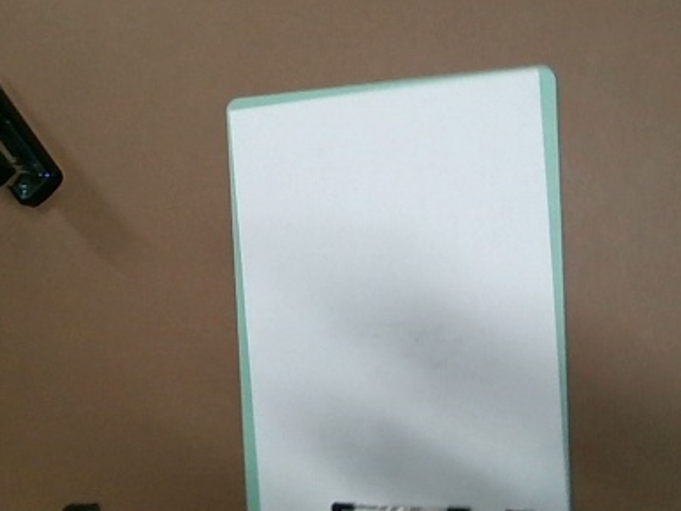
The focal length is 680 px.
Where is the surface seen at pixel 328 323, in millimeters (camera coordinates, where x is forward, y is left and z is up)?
(468, 8, -47)

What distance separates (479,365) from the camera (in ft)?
1.446

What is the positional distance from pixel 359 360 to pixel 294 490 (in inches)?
4.16

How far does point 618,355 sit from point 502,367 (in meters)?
0.072

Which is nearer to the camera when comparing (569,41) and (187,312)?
(569,41)

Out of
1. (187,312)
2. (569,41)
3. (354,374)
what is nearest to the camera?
(569,41)

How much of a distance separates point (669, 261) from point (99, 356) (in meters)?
0.405

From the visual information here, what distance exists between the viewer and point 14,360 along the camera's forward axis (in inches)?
21.11

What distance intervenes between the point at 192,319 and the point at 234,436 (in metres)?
0.089

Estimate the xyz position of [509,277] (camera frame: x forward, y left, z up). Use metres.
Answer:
(0.436, -0.109, -0.014)

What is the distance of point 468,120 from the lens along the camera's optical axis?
1.451 feet

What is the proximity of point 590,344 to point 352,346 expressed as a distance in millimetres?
154

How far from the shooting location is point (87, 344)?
519 millimetres

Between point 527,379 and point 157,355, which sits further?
point 157,355

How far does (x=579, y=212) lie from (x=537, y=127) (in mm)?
60

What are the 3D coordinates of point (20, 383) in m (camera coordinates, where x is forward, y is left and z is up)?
(0.535, 0.252, -0.101)

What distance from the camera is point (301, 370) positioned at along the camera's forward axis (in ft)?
1.553

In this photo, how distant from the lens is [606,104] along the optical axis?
0.421 meters

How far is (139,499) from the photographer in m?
0.509

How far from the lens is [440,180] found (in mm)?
447

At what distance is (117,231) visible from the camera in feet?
1.679

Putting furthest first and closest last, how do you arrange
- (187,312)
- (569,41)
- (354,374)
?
(187,312) > (354,374) > (569,41)

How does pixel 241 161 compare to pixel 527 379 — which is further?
pixel 241 161
